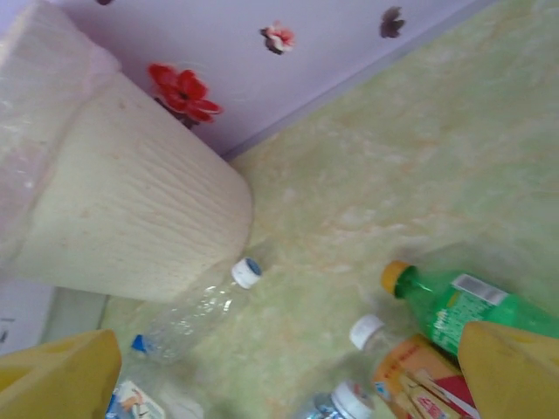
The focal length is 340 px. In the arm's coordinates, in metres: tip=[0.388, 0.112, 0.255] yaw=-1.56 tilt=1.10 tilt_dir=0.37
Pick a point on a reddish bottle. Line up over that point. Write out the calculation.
Reddish bottle: at (419, 376)
Going straight down, the gripper lands at: (446, 383)
Error right in the image ≈ -0.016 m
Error up in the image ≈ 0.005 m
Image right, in the arm's axes = (cos(yaw), sin(yaw)) = (cos(-1.56), sin(-1.56)) = (0.011, -1.000)
Image up, in the arm's axes = (-sin(yaw), cos(yaw)) = (1.000, 0.011)
Move = error right × image right + error up × image up = -0.016 × (0.011, -1.000) + 0.005 × (1.000, 0.011) = (0.005, 0.016) m
New position = tip + move = (0.388, 0.112) + (0.005, 0.016) = (0.393, 0.128) m
Length of the move = √(0.005² + 0.016²) = 0.017 m
Lined up before moving (within 0.02 m)? 0.017 < 0.02, so yes
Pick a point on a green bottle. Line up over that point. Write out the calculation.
Green bottle: at (463, 307)
Going straight down, the gripper lands at: (446, 383)
Error right in the image ≈ 0.023 m
Error up in the image ≈ 0.045 m
Image right, in the arm's axes = (cos(yaw), sin(yaw)) = (cos(-1.56), sin(-1.56)) = (0.011, -1.000)
Image up, in the arm's axes = (-sin(yaw), cos(yaw)) = (1.000, 0.011)
Move = error right × image right + error up × image up = 0.023 × (0.011, -1.000) + 0.045 × (1.000, 0.011) = (0.045, -0.023) m
New position = tip + move = (0.388, 0.112) + (0.045, -0.023) = (0.433, 0.089) m
Length of the move = √(0.045² + (-0.023)²) = 0.051 m
Lined up before moving (within 0.02 m)? 0.051 ≥ 0.02, so no
